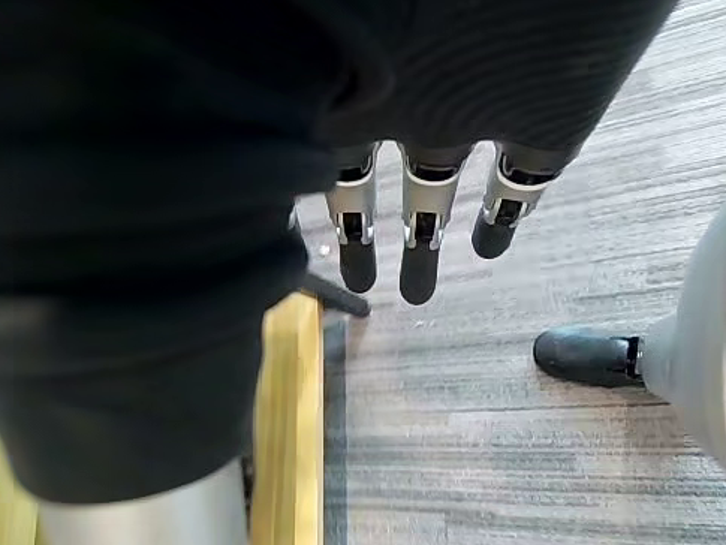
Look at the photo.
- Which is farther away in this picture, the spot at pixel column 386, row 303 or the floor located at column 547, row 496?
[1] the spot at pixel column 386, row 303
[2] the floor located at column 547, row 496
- 1
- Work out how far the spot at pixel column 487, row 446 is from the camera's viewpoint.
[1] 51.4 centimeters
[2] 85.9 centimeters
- 1
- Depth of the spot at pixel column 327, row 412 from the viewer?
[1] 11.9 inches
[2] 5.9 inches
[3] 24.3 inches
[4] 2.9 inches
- 3
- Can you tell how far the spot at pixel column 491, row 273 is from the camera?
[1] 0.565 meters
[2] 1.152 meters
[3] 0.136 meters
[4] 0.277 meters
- 1
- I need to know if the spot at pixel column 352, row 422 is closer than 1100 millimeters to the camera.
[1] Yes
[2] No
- 1
